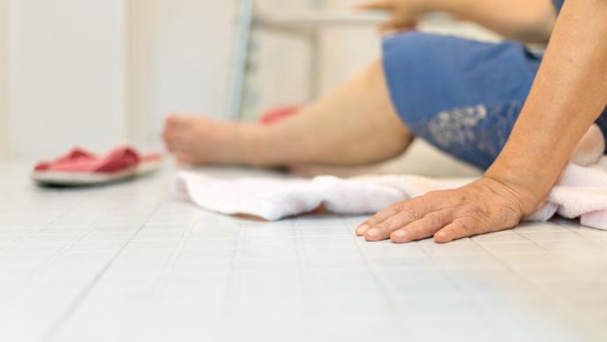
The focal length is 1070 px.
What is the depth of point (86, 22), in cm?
246.1
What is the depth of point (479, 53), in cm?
171.0
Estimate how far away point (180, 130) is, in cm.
216.3
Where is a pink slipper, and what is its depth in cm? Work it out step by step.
Position in the image: (95, 167)
Edge pixels: (32, 174), (161, 160)
Size in the image = √((161 − 32)² + (174 − 160)²) = 130 px
Physical size ≈ 23.0 cm
Distance from the camera = focal length × physical size / size in the image = 1070 × 23.0 / 130 = 189.3 cm
